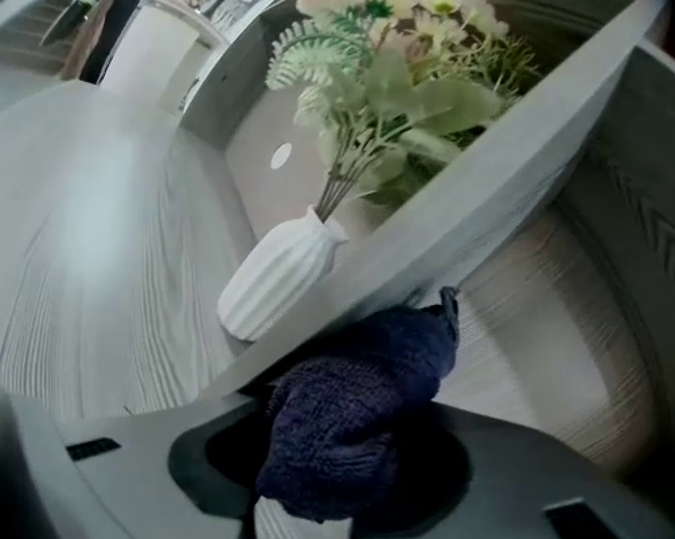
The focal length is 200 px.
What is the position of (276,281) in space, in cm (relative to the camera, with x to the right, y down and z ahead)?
(-3.9, 0.7, 12.6)

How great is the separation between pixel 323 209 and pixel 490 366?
0.171 metres

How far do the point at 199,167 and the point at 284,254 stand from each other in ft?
1.111

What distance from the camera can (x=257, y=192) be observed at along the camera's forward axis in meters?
0.310

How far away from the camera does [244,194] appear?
13.10 inches

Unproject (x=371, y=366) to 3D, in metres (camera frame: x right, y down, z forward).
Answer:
(0.013, 0.036, 0.069)

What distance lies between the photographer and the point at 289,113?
304 mm

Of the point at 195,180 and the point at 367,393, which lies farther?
the point at 195,180

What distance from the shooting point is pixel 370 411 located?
62 millimetres

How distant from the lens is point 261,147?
333 mm

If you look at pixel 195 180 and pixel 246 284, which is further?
pixel 195 180

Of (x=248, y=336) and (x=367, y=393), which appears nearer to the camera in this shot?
(x=367, y=393)

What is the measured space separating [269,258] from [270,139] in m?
0.306

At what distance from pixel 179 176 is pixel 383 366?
0.368 meters

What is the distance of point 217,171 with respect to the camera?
0.343 m

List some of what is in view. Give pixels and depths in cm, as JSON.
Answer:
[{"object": "cloth", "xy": [363, 378], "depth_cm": 6.7}]

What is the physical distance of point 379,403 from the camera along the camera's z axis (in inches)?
2.50

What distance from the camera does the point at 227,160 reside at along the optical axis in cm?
40.1
